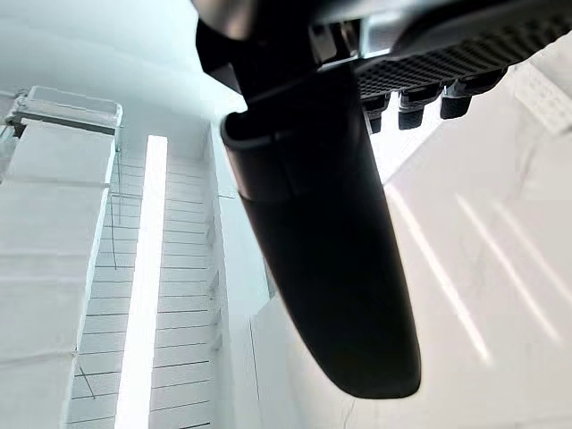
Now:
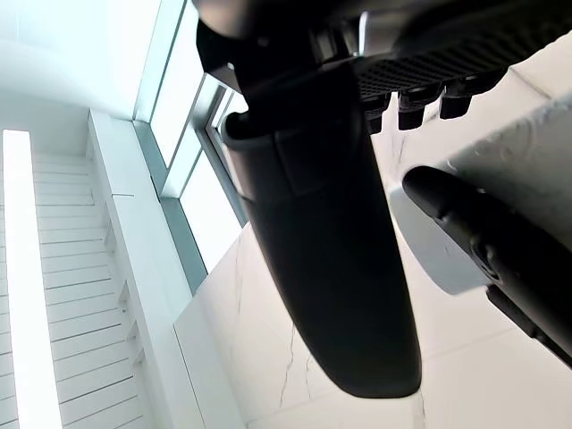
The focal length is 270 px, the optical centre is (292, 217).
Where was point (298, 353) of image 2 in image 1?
hidden
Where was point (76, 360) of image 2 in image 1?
[168, 332]
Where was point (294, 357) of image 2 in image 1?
hidden
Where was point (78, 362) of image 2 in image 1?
[169, 334]
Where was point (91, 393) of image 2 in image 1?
[174, 364]
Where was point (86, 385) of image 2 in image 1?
[172, 356]
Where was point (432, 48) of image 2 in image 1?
on the gripper
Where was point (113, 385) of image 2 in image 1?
[192, 362]
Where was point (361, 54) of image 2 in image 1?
on the gripper
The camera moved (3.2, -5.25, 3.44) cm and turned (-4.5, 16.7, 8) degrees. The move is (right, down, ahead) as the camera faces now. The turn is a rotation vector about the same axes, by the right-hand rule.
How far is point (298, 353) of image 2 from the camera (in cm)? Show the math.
In image 1: hidden, so can't triangulate
Depth ~ 100.8 cm
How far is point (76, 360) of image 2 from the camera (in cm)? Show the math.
In image 1: (168, 332)
Lens distortion: small
With the camera's turn undone = (168, 332) rotated by (4.5, -16.7, -8) degrees = (82, 351)
Shift in y = 351 - 360 = -9 px, too small to triangulate
Depth ~ 171.7 cm
